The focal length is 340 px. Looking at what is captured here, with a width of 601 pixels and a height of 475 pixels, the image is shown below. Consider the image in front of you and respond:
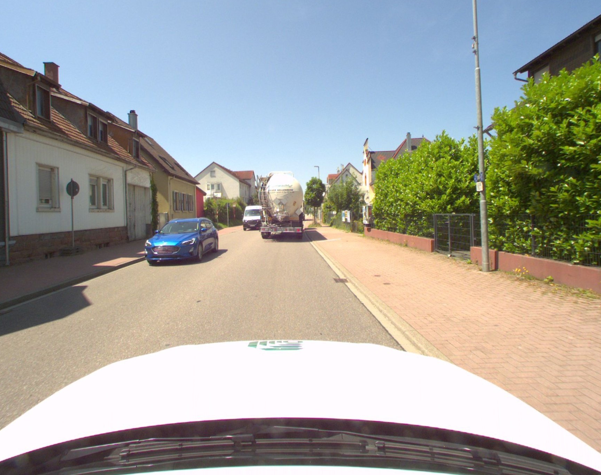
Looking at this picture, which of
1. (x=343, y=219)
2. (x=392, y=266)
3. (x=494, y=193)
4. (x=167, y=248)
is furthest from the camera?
(x=343, y=219)

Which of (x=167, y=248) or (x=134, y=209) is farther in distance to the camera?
(x=134, y=209)

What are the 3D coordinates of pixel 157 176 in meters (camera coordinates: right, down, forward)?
(-11.33, -4.70, 25.37)

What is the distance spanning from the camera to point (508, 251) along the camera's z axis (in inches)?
315

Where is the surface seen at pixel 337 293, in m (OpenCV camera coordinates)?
(0.68, 1.04, 6.71)

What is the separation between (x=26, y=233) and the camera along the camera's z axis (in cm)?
1063

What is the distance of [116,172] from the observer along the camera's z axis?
17.0m

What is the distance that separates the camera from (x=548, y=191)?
6.51 meters

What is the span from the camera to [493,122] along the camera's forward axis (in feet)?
25.0

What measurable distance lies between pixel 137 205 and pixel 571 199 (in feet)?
67.7

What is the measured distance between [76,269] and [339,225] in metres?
23.9

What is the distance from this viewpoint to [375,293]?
6574 mm

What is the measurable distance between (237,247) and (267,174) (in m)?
4.88

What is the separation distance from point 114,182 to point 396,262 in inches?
573

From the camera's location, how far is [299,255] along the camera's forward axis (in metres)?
12.5

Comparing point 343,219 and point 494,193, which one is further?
point 343,219

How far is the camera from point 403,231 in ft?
47.6

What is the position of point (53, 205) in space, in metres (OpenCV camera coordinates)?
(-9.57, -1.22, 12.17)

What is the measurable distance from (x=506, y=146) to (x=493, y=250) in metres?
2.60

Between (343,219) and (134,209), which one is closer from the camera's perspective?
(134,209)

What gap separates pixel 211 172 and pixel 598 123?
6836 cm

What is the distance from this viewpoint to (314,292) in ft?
22.4

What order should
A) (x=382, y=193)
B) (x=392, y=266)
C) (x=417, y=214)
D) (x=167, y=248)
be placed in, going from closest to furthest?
(x=392, y=266)
(x=167, y=248)
(x=417, y=214)
(x=382, y=193)
